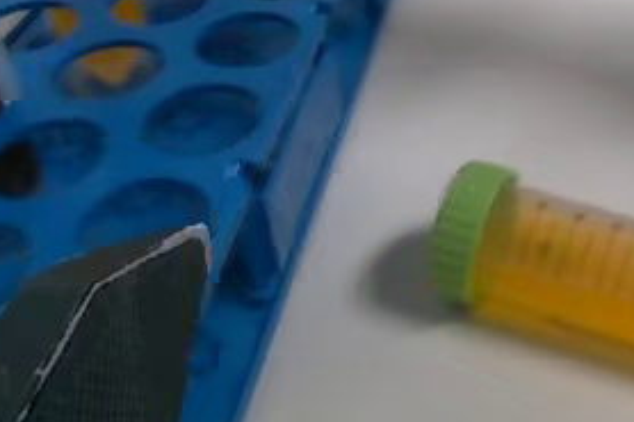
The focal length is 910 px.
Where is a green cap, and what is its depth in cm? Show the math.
Pixel: (475, 190)
Opposite edges: (440, 291), (489, 165)
Size in the image = sqrt((489 - 440)^2 + (291 - 165)^2) = 135 px
Actual size: about 3.2 cm
Depth = focal length * actual size / size in the image = 910 * 3.2 / 135 = 21.6 cm
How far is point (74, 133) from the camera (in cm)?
22.1
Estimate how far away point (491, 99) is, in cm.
29.3
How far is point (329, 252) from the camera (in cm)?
24.3
